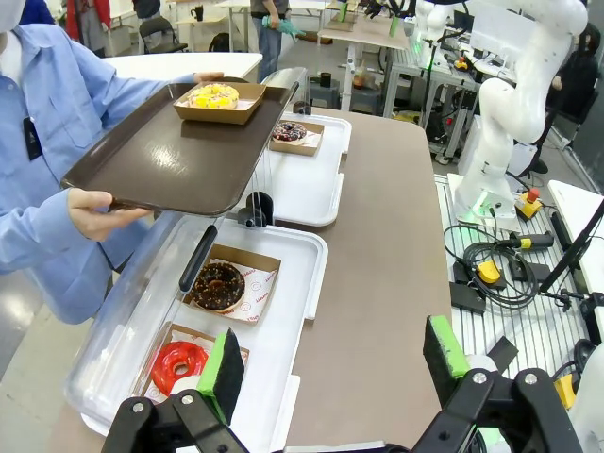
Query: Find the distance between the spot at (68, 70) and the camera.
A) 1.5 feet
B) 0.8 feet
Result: A) 1.5 feet
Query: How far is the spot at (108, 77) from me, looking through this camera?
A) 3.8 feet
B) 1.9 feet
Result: B) 1.9 feet
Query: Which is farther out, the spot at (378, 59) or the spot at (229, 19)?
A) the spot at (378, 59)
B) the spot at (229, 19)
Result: A) the spot at (378, 59)
